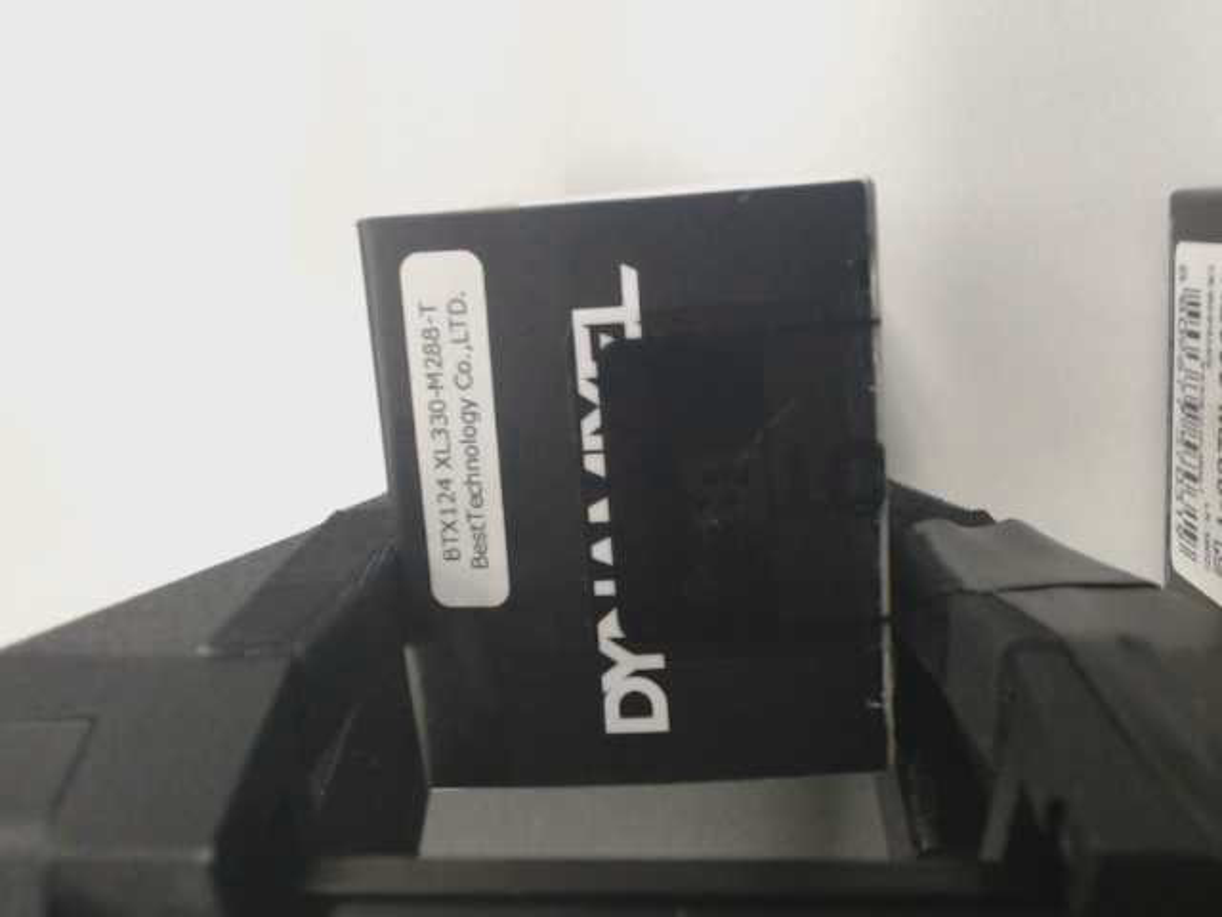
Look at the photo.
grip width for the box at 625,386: 1.8 inches
